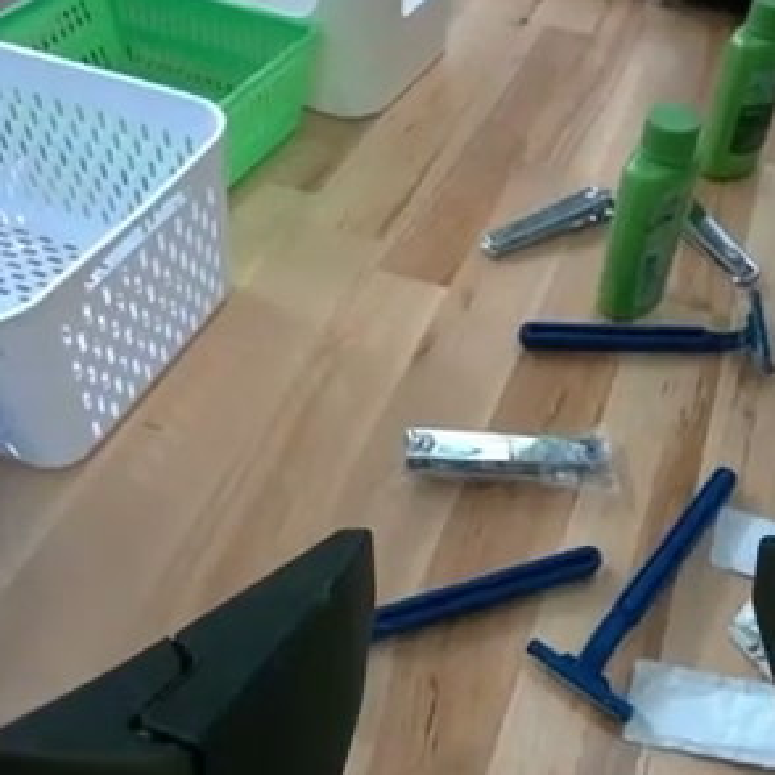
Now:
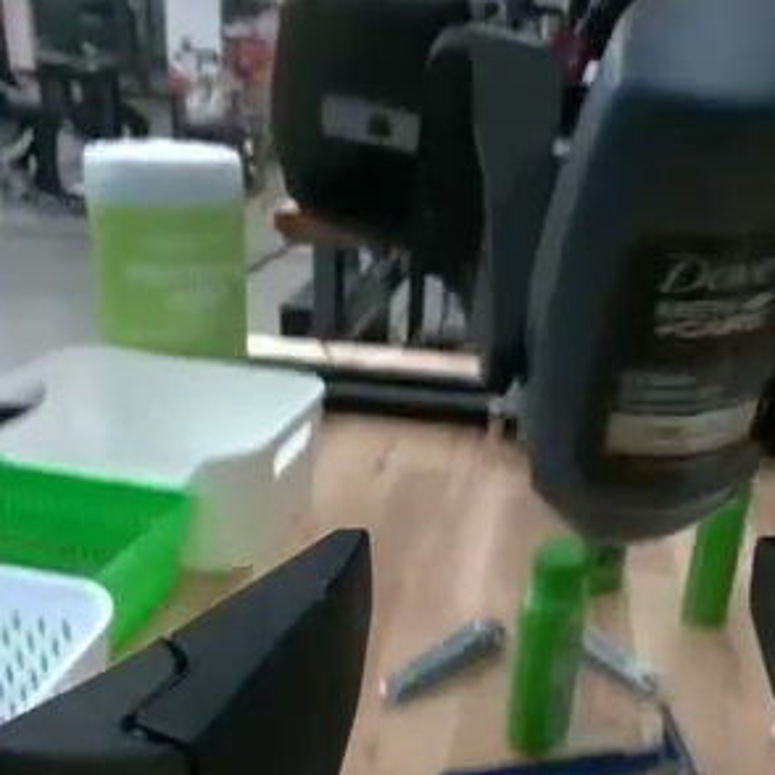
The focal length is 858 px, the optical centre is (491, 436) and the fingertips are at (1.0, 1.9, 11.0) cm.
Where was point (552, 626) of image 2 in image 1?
[652, 195]
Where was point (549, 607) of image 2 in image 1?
[652, 175]
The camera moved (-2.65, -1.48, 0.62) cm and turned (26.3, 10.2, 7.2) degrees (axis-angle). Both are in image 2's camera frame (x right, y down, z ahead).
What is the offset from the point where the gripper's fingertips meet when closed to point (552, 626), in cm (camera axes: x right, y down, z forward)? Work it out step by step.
Same point in image 1: (652, 195)
Lens distortion: small
Without the rotation = (652, 195) rotated by (-26.3, -10.2, -7.2) degrees = (488, 589)
Disparity in x = 488 − 552 = -64 px
Pixels from centre = 488 − 491 = -3 px
Depth = (focal length × move right − pixels from centre × move ahead) / disparity = (858 × (-2.65) − (-3) × 0.62) / (-64) = (-2273.7 − (-1.86)) / (-64) = -2271.84 / (-64) = 35.5 cm
Right of the camera = (x − centre x) × depth / focal length = (552 − 491) × 35.5 / 858 = 2.5 cm
Down from the camera = (y − centre y) × depth / focal length = (626 − 436) × 35.5 / 858 = 7.9 cm
From the fingertips = (right, down, depth) − fingertips = (2.5, 7.9, 35.5) − (1.0, 1.9, 11.0) = (1.5, 6.0, 24.5) cm
Would closing now pinch that exact spot? no
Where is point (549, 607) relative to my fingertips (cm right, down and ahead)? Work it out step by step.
Same point in image 1: (652, 175)
Lens distortion: small
Without the rotation = (652, 175) rotated by (-26.3, -10.2, -7.2) degrees = (485, 571)
Disparity in x = 485 − 549 = -64 px
Pixels from centre = 485 − 491 = -6 px
Depth = (focal length × move right − pixels from centre × move ahead) / disparity = (858 × (-2.65) − (-6) × 0.62) / (-64) = (-2273.7 − (-3.72)) / (-64) = -2269.98 / (-64) = 35.5 cm
Right of the camera = (x − centre x) × depth / focal length = (549 − 491) × 35.5 / 858 = 2.4 cm
Down from the camera = (y − centre y) × depth / focal length = (607 − 436) × 35.5 / 858 = 7.1 cm
From the fingertips = (right, down, depth) − fingertips = (2.4, 7.1, 35.5) − (1.0, 1.9, 11.0) = (1.4, 5.2, 24.5) cm
Would closing now pinch that exact spot? no
